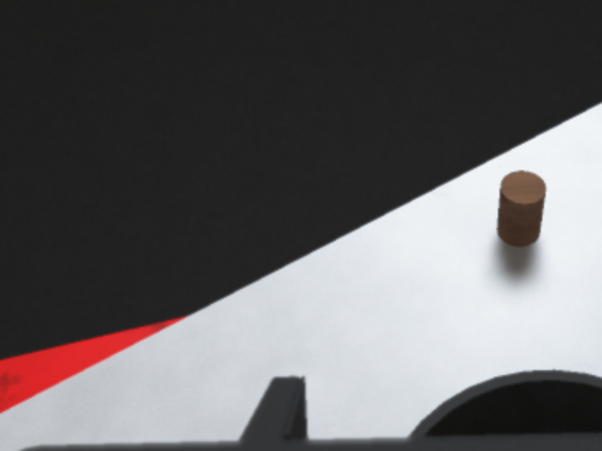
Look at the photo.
Q: lateral offset of the cylinder near <520, 208> from the end effector's fingertips. Right: 3.4 centimetres.
Give the along-axis distance from the fingertip plane to the cylinder near <520, 208>. ~20.7 centimetres.
If we only count the gripper's forward direction, how far is the point at <420, 256> from the fingertips? ~21.7 centimetres.
Tell me which way, left or right, the TCP should go for the point at <549, 425>. Right.
Along the gripper's own up/down axis, how far is the point at <549, 425> from the gripper's pointing line? Down: 4.9 centimetres.
